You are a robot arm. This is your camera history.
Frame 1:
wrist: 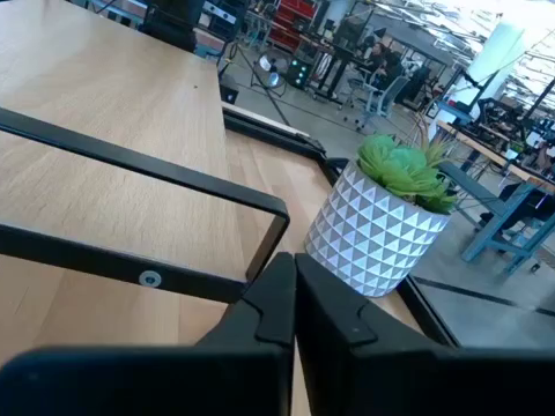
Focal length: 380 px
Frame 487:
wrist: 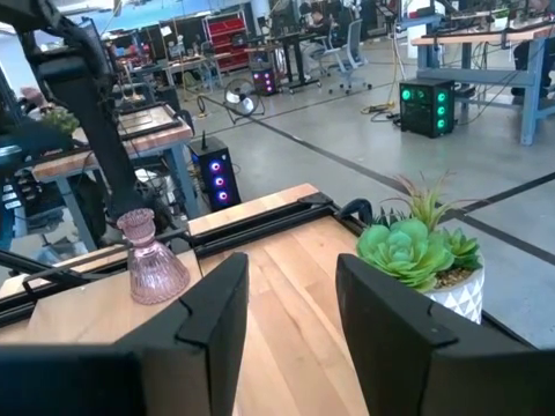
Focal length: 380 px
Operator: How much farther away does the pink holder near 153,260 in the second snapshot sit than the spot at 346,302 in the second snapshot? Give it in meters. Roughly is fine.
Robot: 0.3 metres
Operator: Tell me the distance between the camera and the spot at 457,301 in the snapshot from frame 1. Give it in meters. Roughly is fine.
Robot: 2.5 metres
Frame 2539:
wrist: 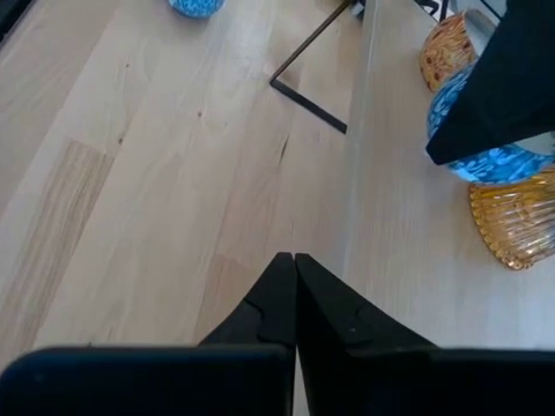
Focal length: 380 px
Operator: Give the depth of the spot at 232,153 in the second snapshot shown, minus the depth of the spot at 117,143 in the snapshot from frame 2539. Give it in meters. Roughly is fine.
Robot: 3.8 metres
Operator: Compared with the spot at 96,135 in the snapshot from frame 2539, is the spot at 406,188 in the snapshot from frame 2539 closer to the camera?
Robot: Yes
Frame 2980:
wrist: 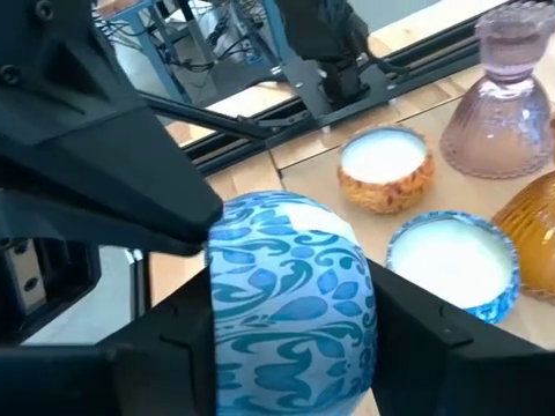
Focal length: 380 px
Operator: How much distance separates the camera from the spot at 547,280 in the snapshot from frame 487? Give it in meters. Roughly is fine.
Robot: 1.7 metres
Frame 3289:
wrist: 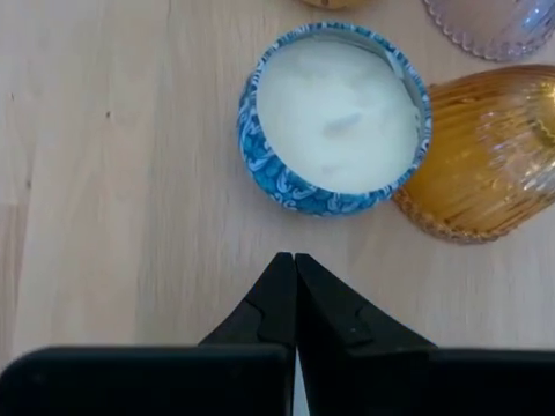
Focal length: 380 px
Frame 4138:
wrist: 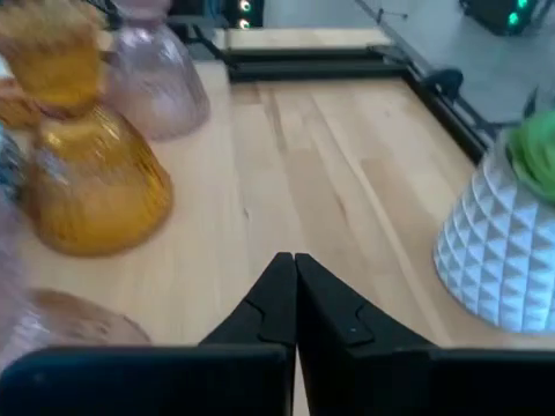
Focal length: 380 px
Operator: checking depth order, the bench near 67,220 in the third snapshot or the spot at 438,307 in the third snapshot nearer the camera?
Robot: The spot at 438,307 in the third snapshot
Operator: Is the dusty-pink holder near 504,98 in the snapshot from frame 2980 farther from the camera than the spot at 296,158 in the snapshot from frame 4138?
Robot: No
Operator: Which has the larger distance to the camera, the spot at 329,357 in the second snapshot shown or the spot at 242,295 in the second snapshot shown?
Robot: The spot at 329,357 in the second snapshot shown
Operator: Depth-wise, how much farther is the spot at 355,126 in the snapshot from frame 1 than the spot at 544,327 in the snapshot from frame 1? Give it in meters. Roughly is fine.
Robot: 2.7 metres
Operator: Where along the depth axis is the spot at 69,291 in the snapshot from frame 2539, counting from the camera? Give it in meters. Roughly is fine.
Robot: 0.2 metres
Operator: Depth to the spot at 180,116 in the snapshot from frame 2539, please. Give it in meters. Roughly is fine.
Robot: 0.3 metres
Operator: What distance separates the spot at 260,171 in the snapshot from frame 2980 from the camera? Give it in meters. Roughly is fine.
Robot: 0.5 metres
